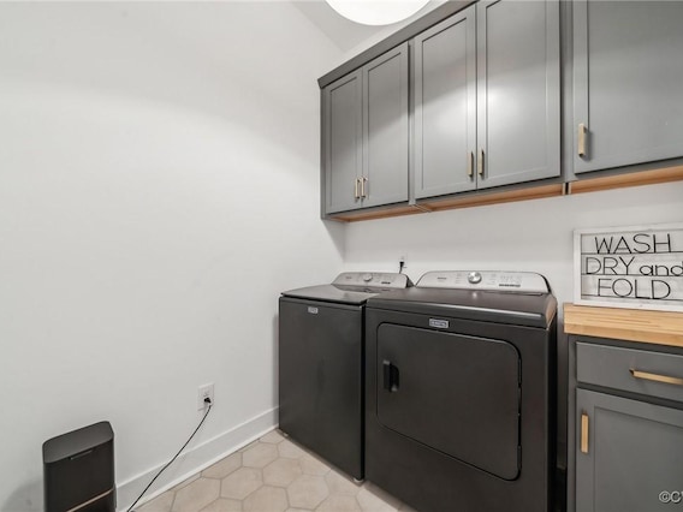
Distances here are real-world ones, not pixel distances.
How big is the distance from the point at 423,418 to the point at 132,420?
1.30m

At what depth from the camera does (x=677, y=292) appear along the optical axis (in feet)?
3.54

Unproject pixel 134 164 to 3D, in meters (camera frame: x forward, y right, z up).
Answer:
(1.24, -0.94, 0.42)

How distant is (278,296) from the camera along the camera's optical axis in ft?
6.02

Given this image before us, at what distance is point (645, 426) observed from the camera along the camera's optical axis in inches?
31.3

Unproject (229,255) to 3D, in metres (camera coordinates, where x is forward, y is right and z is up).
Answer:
(1.58, -0.65, 0.00)

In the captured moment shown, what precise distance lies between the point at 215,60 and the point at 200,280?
1232 millimetres

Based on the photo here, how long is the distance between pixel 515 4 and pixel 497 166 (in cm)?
74

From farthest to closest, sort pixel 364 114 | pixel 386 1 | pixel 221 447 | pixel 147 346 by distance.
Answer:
pixel 364 114, pixel 221 447, pixel 147 346, pixel 386 1

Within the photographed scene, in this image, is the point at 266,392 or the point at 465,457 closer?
the point at 465,457

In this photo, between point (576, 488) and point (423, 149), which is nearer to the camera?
point (576, 488)

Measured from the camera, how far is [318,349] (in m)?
1.49

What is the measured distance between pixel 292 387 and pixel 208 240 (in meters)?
1.00

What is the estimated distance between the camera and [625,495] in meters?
0.82

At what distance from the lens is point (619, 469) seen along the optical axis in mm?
828

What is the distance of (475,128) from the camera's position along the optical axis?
53.5 inches

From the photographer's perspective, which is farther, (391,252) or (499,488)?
(391,252)

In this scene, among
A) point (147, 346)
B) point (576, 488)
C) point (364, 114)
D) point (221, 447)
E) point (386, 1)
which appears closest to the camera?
point (576, 488)

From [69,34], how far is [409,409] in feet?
6.78

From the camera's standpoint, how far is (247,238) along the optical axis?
1665 mm

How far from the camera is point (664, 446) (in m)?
0.77

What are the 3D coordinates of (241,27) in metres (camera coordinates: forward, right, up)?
(1.63, -0.60, 1.38)

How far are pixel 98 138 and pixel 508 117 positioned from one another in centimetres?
184
